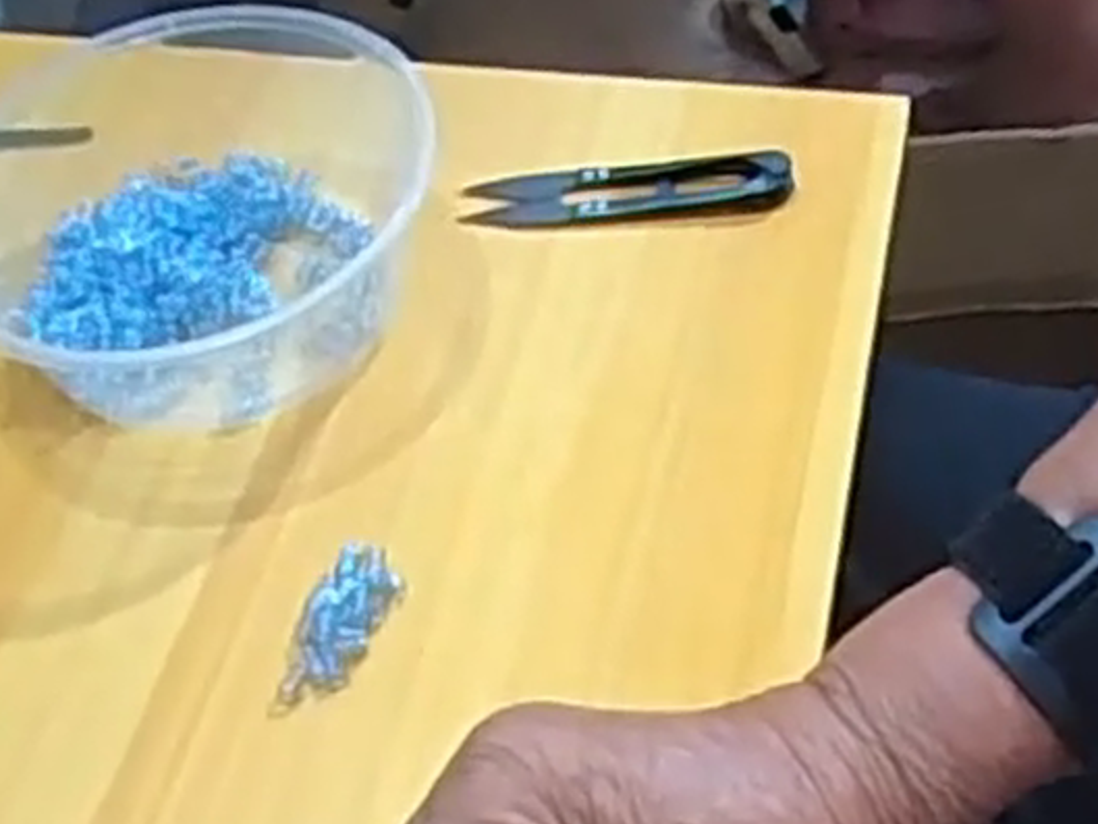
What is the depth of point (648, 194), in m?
0.508
